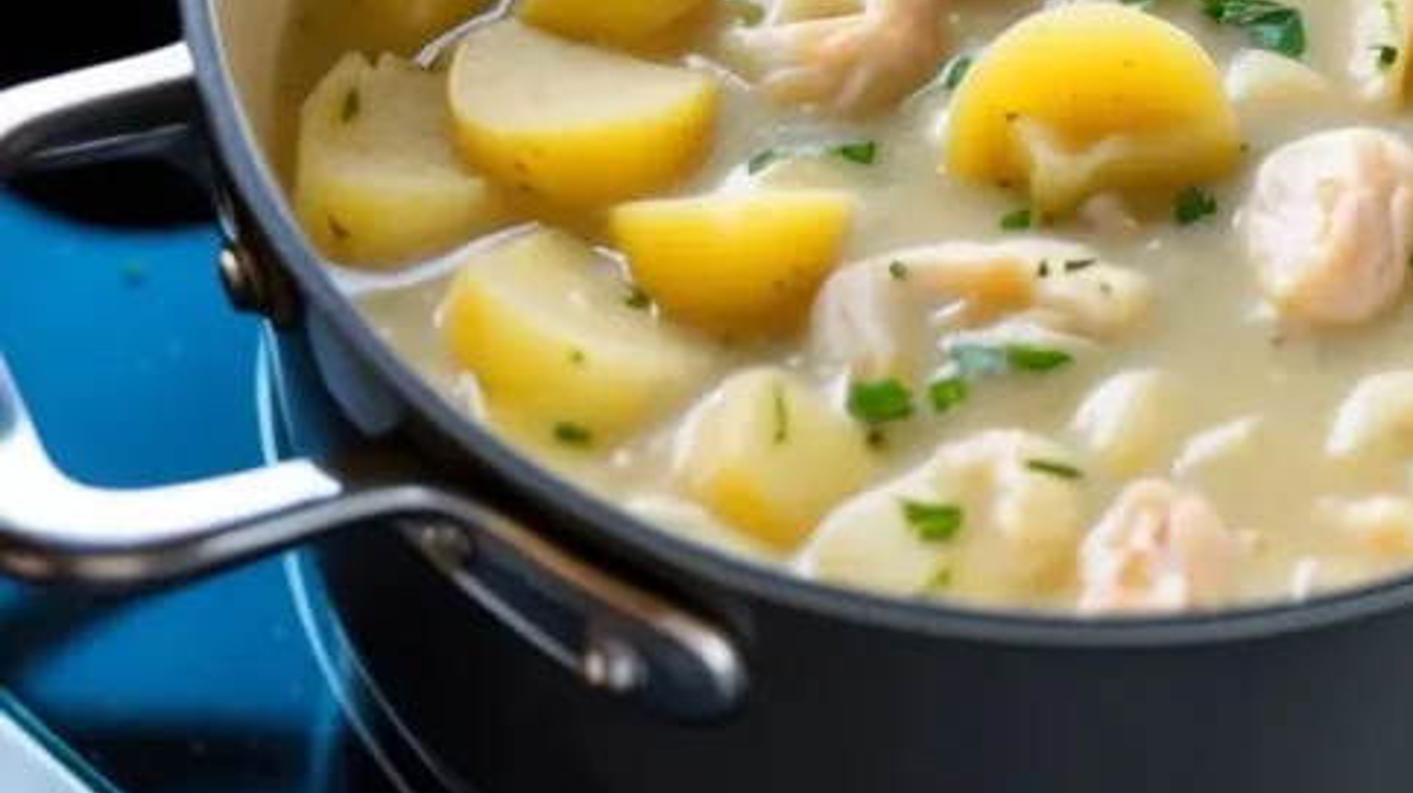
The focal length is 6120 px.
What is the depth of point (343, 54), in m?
0.847
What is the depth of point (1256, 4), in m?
0.849
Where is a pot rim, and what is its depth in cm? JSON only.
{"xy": [1060, 624], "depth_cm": 69.7}
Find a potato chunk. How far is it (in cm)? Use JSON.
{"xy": [1092, 106], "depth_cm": 81.8}
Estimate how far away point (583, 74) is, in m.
0.835
